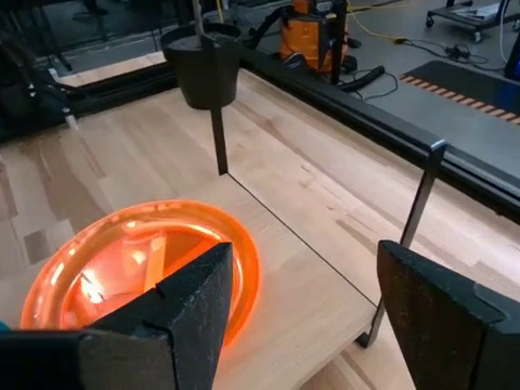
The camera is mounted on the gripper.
Would you say the orange plate at 138,270 is less than 10 cm from the gripper's fingertips?
Answer:
no
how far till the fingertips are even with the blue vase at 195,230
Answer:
not in the image
